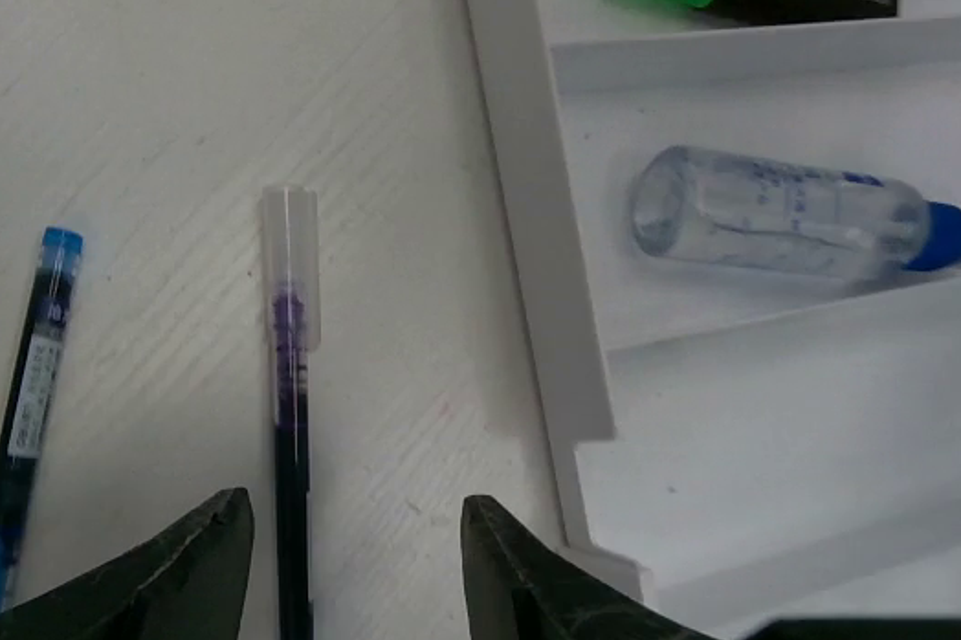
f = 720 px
<question>If the purple pen at (292,532) stays put, which way does the blue pen at (24,431) go to reach it, right or left?</question>
<answer>right</answer>
<question>Taking the purple pen at (292,532) as the starting point, is the blue pen at (24,431) up or down in the frame?</question>
<answer>up</answer>
<question>If we drive the gripper forward 9 millimetres, do the fingertips go past the point where they'd be even with the purple pen at (292,532)? Yes or no?</question>
<answer>No</answer>
